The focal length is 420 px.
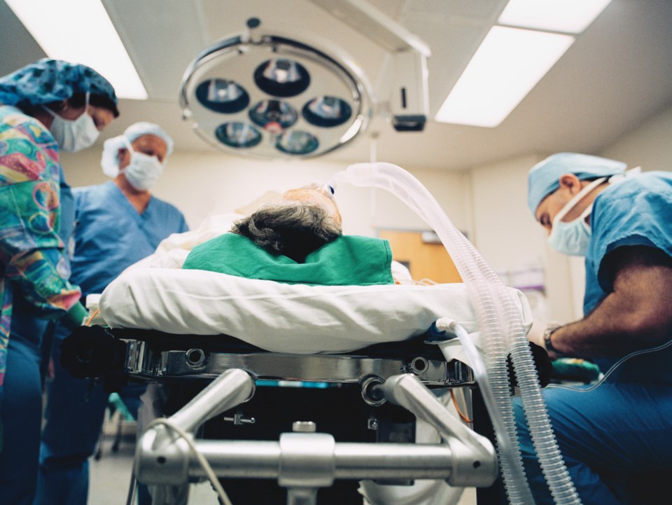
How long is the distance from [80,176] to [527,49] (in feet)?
9.57

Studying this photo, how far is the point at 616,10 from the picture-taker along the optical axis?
6.51 feet

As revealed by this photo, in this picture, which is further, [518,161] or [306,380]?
[518,161]

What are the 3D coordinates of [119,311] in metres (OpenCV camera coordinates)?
(-0.30, 0.08, 0.58)

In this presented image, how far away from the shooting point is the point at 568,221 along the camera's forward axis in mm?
1412

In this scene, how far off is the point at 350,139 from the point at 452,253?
629mm

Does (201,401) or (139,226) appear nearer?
(201,401)

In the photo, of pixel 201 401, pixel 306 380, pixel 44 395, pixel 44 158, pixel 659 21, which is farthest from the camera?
pixel 659 21

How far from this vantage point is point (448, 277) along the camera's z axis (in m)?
3.46

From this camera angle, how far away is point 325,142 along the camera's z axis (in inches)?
49.2

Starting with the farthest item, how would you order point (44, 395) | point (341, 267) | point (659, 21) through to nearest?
1. point (659, 21)
2. point (44, 395)
3. point (341, 267)

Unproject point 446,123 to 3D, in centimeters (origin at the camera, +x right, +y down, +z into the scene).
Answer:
(78, -90, 294)

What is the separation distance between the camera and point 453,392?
1.00 metres

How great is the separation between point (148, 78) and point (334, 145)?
1.50m

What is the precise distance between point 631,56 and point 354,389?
253 centimetres

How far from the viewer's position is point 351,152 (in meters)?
3.35

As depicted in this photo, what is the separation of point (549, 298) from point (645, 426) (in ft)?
7.75

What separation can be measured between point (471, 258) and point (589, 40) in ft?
7.06

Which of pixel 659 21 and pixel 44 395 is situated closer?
pixel 44 395

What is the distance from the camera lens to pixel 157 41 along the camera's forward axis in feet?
6.55

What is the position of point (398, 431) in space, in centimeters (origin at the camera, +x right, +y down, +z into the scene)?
(12, 34, 79)

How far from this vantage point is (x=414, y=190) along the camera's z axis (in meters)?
0.80

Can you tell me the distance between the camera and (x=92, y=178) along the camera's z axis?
2.93 m
